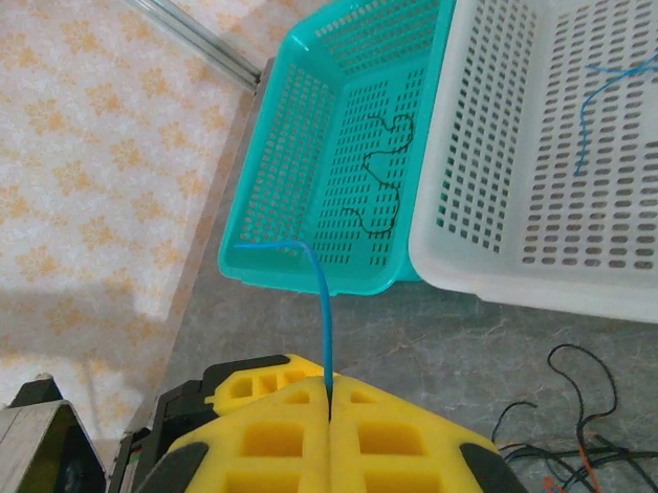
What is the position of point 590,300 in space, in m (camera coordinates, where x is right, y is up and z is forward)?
(0.140, -0.029, 0.216)

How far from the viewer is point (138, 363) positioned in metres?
0.742

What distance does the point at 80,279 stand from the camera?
2.193 feet

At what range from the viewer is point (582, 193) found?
1.082 ft

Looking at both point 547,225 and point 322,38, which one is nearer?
point 547,225

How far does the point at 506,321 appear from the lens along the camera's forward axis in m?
0.345

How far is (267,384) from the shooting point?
0.180 meters

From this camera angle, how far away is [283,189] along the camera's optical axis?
532mm

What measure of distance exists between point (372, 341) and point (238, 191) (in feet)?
0.791

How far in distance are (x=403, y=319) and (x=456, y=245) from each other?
12.3cm

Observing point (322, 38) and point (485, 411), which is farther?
point (322, 38)

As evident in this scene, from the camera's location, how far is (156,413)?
6.83 inches

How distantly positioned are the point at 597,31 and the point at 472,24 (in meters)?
0.119

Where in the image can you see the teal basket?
(308, 270)

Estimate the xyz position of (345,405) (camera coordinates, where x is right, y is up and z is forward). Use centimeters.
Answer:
(0.3, -3.0, 7.6)

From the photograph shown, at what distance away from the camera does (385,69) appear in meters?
0.538

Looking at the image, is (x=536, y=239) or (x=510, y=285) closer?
(x=510, y=285)

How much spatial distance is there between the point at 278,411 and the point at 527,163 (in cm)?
36.5

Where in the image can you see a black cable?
(373, 175)
